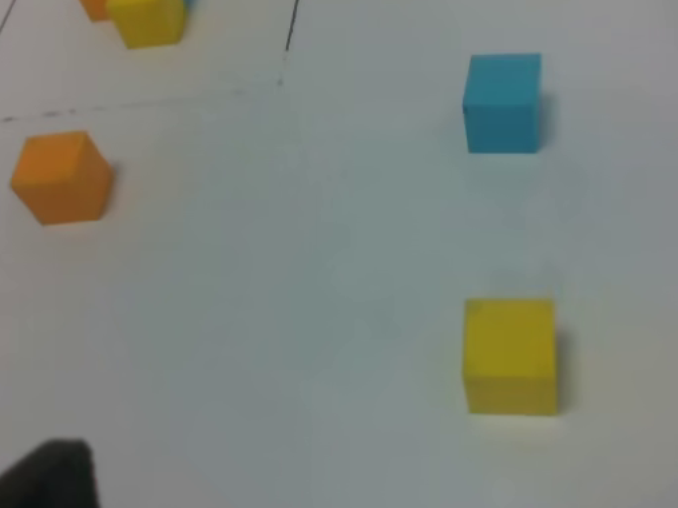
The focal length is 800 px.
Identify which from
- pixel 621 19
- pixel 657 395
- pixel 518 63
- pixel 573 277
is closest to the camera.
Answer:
pixel 657 395

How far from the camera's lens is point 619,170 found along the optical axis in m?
0.442

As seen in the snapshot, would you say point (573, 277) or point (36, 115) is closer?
point (573, 277)

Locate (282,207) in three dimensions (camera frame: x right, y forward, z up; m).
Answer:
(-0.034, 0.483, 0.028)

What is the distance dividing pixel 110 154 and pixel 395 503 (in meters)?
0.317

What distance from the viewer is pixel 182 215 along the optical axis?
49.9 cm

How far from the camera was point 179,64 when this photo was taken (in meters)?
0.594

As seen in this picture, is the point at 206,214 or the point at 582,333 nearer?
the point at 582,333

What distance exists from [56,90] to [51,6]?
115 millimetres

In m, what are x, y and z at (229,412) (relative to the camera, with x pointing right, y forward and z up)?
(-0.055, 0.406, -0.080)

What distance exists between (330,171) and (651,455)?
0.245m

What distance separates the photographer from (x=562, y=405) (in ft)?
1.206

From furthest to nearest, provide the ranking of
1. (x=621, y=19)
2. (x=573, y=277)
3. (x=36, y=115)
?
(x=36, y=115), (x=621, y=19), (x=573, y=277)

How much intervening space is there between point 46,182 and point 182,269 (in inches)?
3.91

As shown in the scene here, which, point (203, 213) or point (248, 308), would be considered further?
point (203, 213)

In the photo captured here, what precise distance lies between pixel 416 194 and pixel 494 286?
0.264 feet

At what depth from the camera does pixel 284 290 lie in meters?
0.445

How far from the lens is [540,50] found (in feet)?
1.688

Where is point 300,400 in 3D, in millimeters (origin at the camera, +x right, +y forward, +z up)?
(-19, 401, -73)

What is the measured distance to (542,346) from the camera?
35.0 cm

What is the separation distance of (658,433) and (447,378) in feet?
0.317

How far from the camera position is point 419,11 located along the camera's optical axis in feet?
1.861

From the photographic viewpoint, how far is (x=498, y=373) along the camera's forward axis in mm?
347
